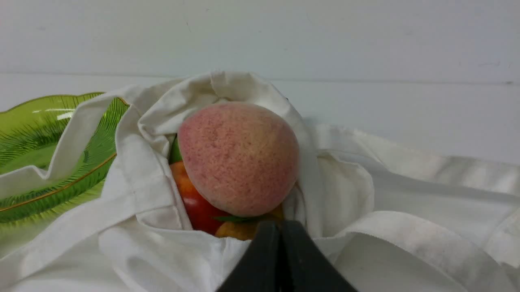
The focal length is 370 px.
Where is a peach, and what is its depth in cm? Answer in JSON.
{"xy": [238, 158], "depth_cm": 22.2}
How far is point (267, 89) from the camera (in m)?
0.321
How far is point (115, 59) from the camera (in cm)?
65.7
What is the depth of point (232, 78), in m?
0.326
